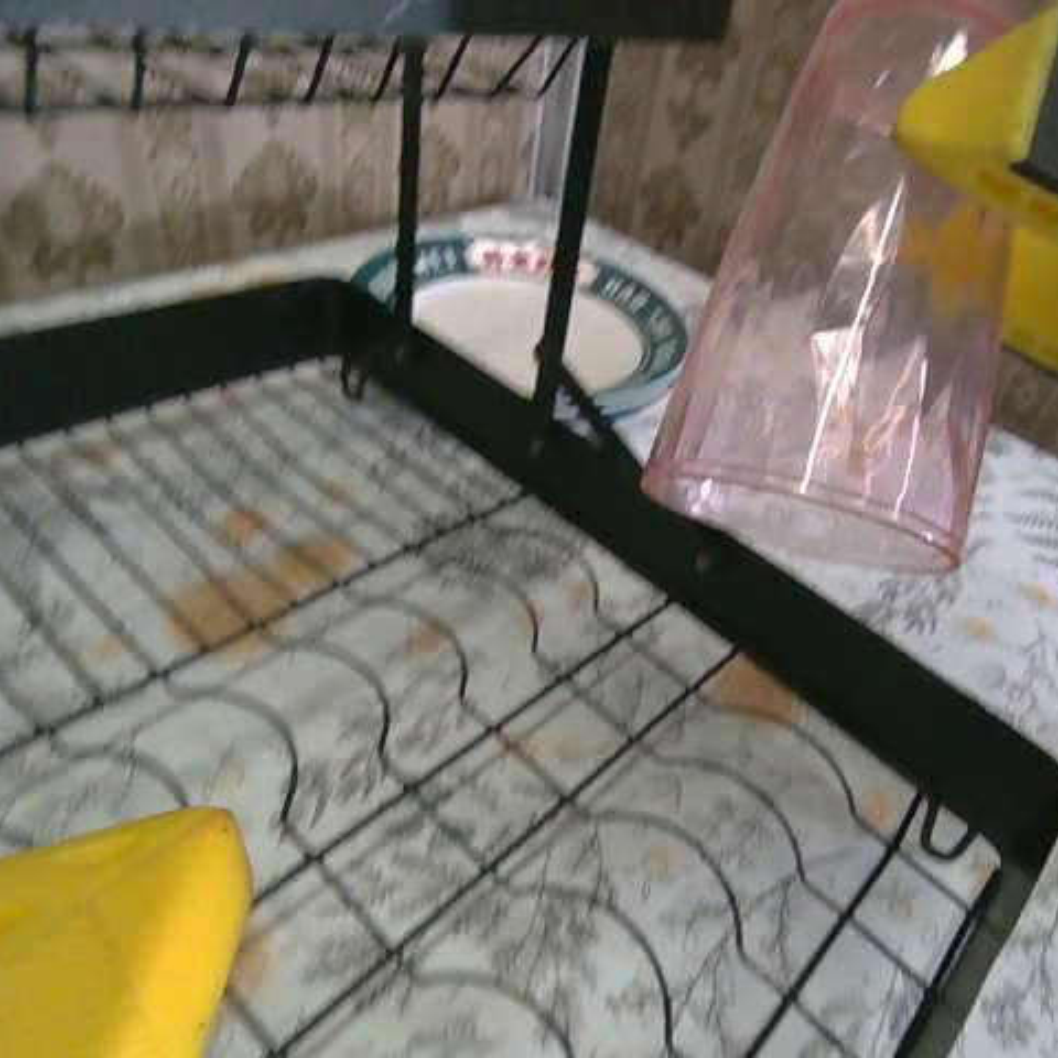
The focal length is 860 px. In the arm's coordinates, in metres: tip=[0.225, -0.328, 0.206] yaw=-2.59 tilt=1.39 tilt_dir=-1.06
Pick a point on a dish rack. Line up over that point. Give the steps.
Dish rack: at (25, 395)
Spot straight below the gripper: below the image
Error right in the image: about -0.241 m
Error up in the image: about 0.259 m
Image right, in the arm's axes = (cos(yaw), sin(yaw)) = (cos(-2.59), sin(-2.59)) = (-0.852, -0.524)
Image up, in the arm's axes = (-sin(yaw), cos(yaw)) = (0.524, -0.852)
Move = error right * image right + error up * image up = -0.241 * (-0.852, -0.524) + 0.259 * (0.524, -0.852) = (0.341, -0.094) m
Target = tip + move = (0.225, -0.328) + (0.341, -0.094) = (0.566, -0.422) m
Distance to move = sqrt(0.341^2 + (-0.094)^2) = 0.354 m
Lined up before moving (within 0.02 m)? 0.354 >= 0.02, so no
